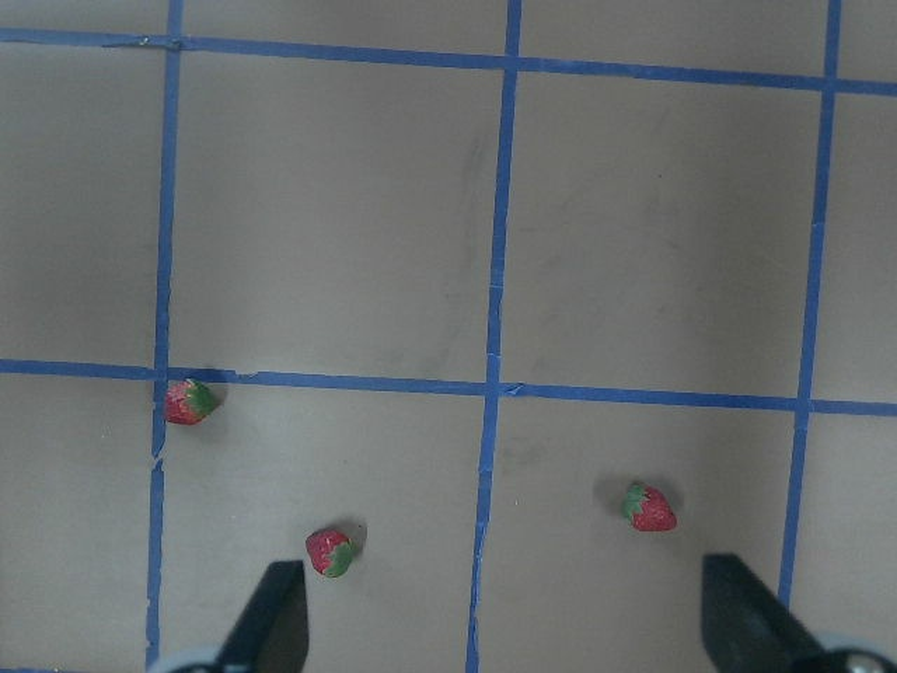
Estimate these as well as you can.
Not the length, the width: how wide is the red strawberry at (646, 508)? Report lengths in inches. Just the number. Answer: 1.3
Estimate how far from the lens the red strawberry at (646, 508) is. Report lengths in inches. Just the number. Answer: 18.3
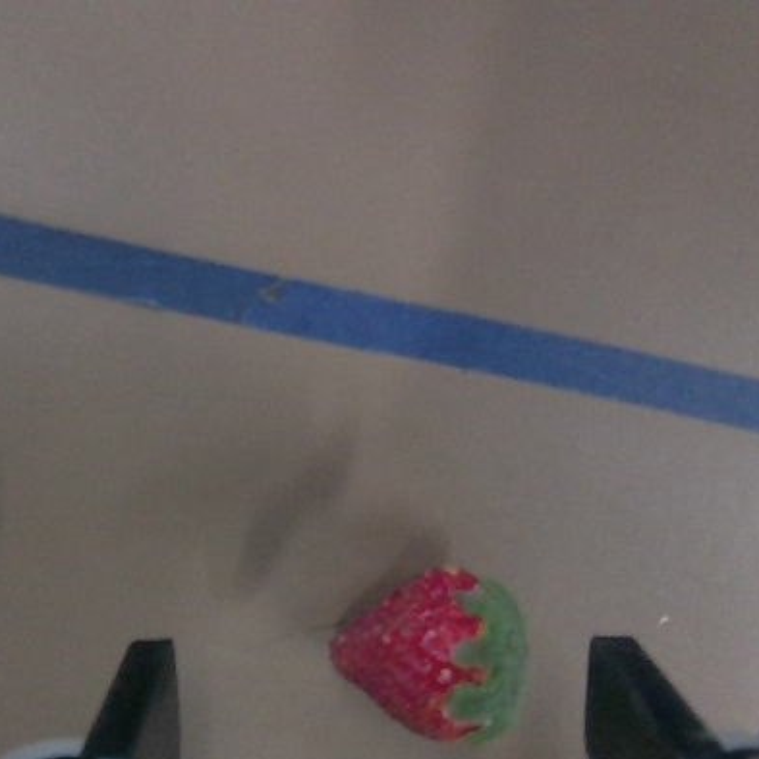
Estimate how far from the lens the red strawberry at (437, 651) is. Report lengths in inches. Just the number. Answer: 6.3
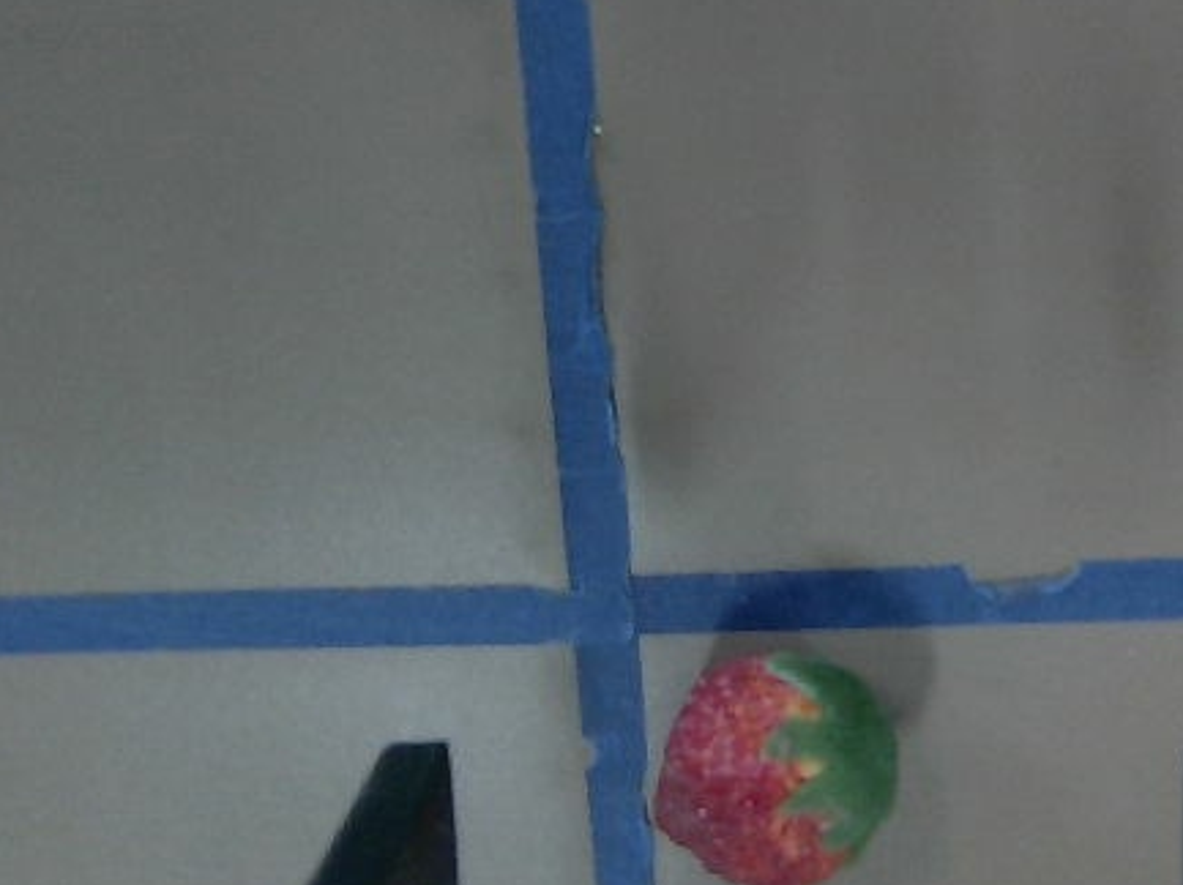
Estimate how far from the lens the red strawberry is. Report lengths in inches. Just the number. Answer: 6.5
